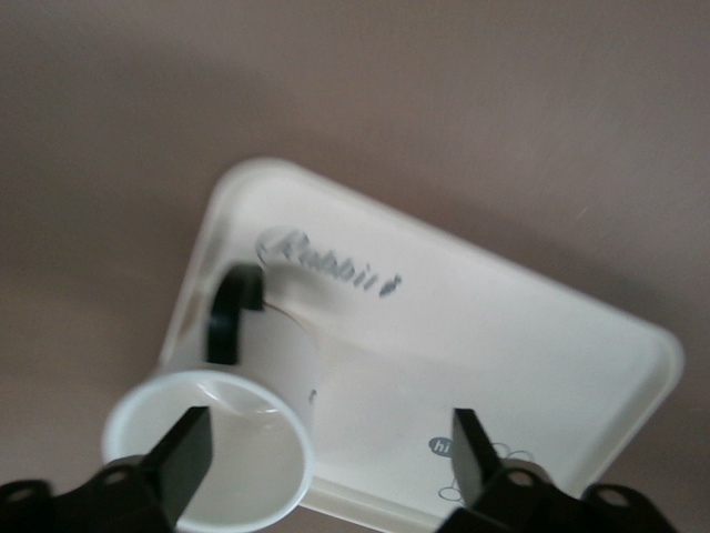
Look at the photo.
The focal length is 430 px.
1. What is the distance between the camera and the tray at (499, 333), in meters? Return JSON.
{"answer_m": 0.268}
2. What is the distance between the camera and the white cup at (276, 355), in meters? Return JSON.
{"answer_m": 0.215}
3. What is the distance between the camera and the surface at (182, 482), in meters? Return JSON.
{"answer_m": 0.128}
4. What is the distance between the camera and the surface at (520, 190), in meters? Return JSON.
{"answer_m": 0.241}
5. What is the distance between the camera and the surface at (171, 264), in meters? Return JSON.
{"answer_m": 0.255}
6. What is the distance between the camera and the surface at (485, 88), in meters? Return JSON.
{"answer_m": 0.223}
